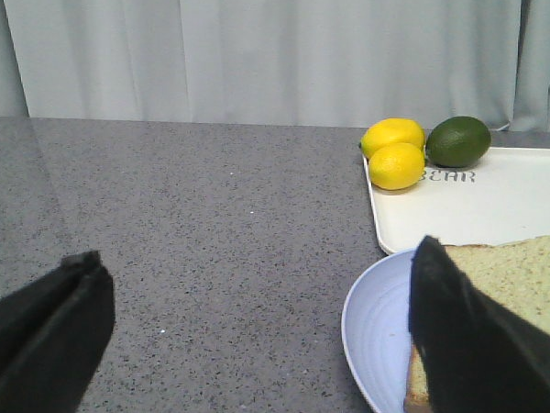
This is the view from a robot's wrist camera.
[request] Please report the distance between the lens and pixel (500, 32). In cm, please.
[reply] 65.3
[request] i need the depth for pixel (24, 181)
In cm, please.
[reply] 59.9
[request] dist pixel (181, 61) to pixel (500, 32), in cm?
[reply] 48.5
